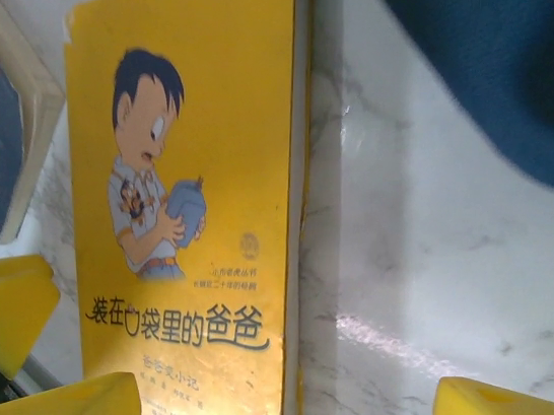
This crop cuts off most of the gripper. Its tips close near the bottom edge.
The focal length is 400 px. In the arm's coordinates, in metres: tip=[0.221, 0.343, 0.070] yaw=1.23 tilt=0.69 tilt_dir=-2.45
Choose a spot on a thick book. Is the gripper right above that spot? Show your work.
Thick book: pixel (11, 96)
Spot straight below the gripper: (379, 333)
Error right in the picture ≈ -0.211 m
Error up in the picture ≈ 0.104 m
Picture right, in the arm's axes = (cos(yaw), sin(yaw)) = (cos(1.23), sin(1.23)) = (0.334, 0.942)
Picture up, in the arm's axes = (-sin(yaw), cos(yaw)) = (-0.942, 0.334)
Move = error right × picture right + error up × picture up = -0.211 × (0.334, 0.942) + 0.104 × (-0.942, 0.334) = (-0.168, -0.164) m
Goal = tip + move = (0.221, 0.343) + (-0.168, -0.164) = (0.053, 0.179) m
Length of the move = √((-0.168)² + (-0.164)²) = 0.235 m
Lined up (within 0.02 m)? 0.235 ≥ 0.02, so no
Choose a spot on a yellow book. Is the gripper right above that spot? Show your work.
Yellow book: pixel (187, 86)
Spot straight below the gripper: (379, 333)
Error right in the picture ≈ -0.073 m
Error up in the picture ≈ 0.089 m
Picture right, in the arm's axes = (cos(yaw), sin(yaw)) = (cos(1.23), sin(1.23)) = (0.334, 0.942)
Picture up, in the arm's axes = (-sin(yaw), cos(yaw)) = (-0.942, 0.334)
Move = error right × picture right + error up × picture up = -0.073 × (0.334, 0.942) + 0.089 × (-0.942, 0.334) = (-0.108, -0.039) m
Goal = tip + move = (0.221, 0.343) + (-0.108, -0.039) = (0.113, 0.304) m
Length of the move = √((-0.108)² + (-0.039)²) = 0.115 m
Lined up (within 0.02 m)? 0.115 ≥ 0.02, so no
